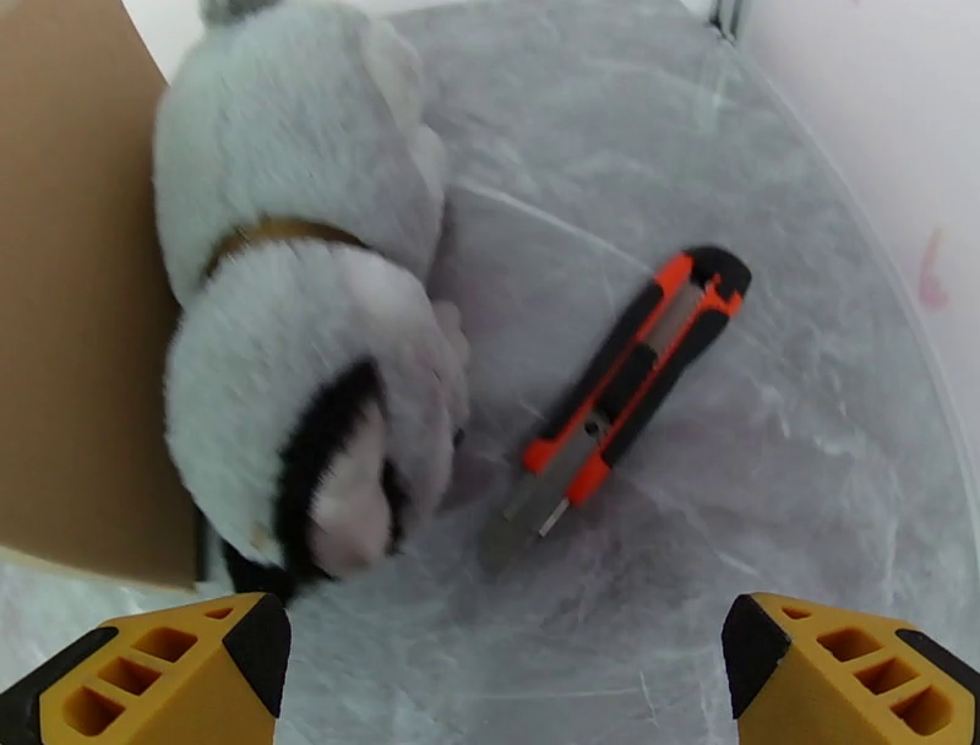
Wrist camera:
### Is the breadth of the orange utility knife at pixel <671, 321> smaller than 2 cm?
No

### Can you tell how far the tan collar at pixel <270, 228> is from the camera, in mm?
144 mm

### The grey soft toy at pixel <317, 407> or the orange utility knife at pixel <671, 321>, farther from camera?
The orange utility knife

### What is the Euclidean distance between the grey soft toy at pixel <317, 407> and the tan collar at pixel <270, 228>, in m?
0.063 m

